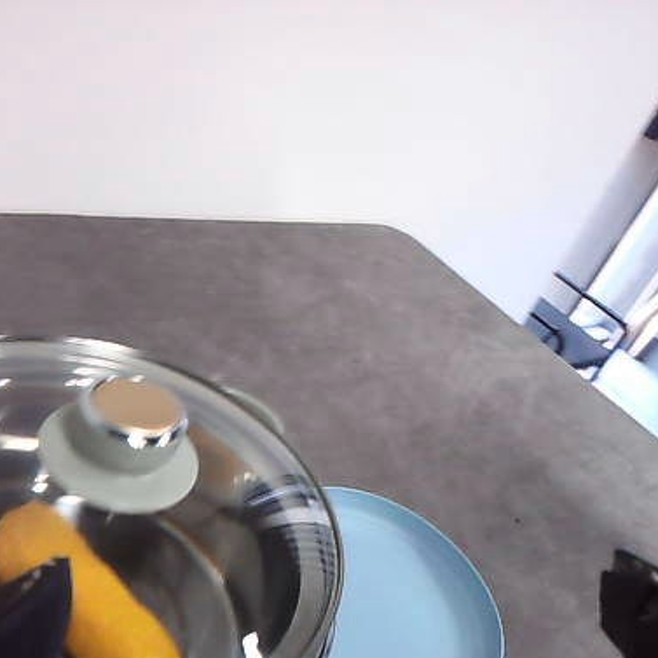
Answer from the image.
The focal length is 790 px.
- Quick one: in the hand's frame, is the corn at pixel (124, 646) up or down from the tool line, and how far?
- Down by 15.8 centimeters
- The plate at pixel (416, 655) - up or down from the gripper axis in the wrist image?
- Down
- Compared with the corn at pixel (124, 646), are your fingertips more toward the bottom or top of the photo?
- Top
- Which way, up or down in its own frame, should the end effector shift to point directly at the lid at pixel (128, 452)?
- Down
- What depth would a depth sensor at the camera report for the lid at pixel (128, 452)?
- 32.9 centimeters
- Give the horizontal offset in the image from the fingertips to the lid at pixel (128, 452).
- Left by 8.8 centimeters
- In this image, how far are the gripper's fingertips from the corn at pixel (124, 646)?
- 27.1 centimeters
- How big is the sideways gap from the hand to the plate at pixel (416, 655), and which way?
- Right by 5.2 centimeters
